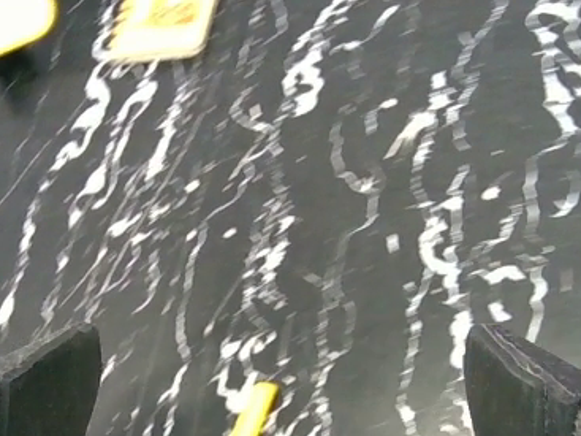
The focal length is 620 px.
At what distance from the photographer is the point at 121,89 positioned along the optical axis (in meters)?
0.48

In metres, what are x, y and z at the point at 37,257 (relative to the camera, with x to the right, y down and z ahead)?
(-0.173, 0.028, 0.431)

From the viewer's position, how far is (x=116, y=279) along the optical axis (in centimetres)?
39.8

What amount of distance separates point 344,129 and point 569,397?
0.31 m

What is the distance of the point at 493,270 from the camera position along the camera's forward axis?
1.033 ft

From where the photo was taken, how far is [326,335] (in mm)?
330

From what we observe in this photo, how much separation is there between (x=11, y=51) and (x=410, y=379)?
0.45 meters

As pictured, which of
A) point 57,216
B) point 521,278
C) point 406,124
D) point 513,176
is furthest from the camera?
point 57,216

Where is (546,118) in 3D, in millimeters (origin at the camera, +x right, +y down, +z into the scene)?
(143, -55, 344)

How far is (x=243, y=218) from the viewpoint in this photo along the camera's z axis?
0.39 metres

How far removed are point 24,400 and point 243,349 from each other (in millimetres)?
242

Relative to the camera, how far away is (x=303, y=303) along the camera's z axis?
344 mm

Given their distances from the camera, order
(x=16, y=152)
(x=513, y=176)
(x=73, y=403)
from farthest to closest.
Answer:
(x=16, y=152)
(x=513, y=176)
(x=73, y=403)

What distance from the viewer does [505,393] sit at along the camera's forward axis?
4.55 inches

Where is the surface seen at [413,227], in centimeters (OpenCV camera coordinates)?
(6.8, 0.6, 34.2)

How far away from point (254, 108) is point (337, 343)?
17.7cm

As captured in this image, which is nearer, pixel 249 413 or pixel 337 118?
pixel 249 413

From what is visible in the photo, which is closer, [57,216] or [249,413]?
[249,413]

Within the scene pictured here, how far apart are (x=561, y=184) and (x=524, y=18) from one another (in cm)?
11.8

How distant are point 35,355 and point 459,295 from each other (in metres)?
0.24

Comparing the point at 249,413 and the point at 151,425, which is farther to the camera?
the point at 151,425

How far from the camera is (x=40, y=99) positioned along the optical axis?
0.51m

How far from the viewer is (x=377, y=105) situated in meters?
0.39
